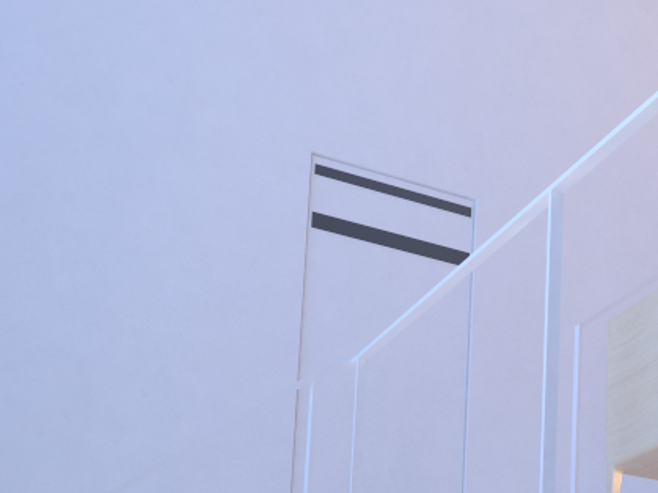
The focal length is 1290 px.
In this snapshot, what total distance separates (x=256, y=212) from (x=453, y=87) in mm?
576

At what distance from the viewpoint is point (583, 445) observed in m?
2.82

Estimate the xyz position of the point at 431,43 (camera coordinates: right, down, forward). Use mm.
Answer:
(230, -417, 3063)

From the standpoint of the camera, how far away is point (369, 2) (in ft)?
9.98

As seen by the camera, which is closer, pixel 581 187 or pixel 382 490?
pixel 382 490

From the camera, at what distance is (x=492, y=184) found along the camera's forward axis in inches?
118

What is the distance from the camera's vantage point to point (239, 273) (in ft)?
8.81

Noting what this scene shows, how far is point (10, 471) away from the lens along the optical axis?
2.38 meters

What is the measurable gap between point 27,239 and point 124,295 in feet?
0.62

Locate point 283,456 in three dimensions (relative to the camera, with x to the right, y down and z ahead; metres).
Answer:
(-0.10, 0.40, 2.57)

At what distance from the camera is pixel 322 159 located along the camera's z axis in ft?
9.39

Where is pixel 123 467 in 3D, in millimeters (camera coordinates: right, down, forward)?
(-383, 403, 2452)

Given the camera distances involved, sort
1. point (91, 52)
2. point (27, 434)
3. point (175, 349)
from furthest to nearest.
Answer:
point (91, 52) > point (175, 349) > point (27, 434)

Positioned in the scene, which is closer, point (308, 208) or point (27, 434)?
point (27, 434)

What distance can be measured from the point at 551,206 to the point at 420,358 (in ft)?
3.76

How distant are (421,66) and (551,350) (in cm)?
153

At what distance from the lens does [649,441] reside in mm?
1630

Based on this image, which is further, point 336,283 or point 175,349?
point 336,283

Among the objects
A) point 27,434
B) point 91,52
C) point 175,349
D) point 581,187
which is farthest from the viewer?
point 581,187

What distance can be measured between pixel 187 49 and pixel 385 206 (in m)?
0.48

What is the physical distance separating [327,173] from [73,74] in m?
0.51

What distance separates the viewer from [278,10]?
2.95 metres

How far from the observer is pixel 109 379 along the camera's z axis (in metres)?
2.51
